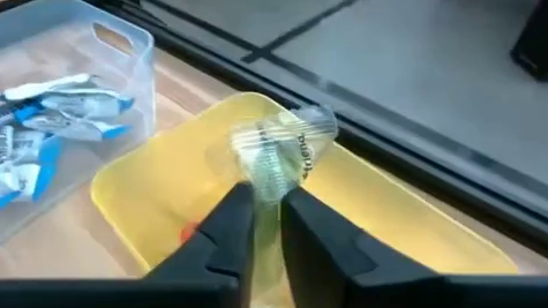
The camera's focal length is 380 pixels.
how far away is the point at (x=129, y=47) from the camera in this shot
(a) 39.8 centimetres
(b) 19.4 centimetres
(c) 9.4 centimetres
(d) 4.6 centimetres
a

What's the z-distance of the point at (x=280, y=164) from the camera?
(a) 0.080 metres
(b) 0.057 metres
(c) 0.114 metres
c

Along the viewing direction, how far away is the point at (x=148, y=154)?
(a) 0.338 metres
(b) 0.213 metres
b

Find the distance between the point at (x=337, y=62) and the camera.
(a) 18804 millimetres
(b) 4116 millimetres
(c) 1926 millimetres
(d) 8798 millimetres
c

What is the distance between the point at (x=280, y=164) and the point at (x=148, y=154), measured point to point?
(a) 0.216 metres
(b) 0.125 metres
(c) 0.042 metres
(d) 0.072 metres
b

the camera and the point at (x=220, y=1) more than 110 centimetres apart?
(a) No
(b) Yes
b

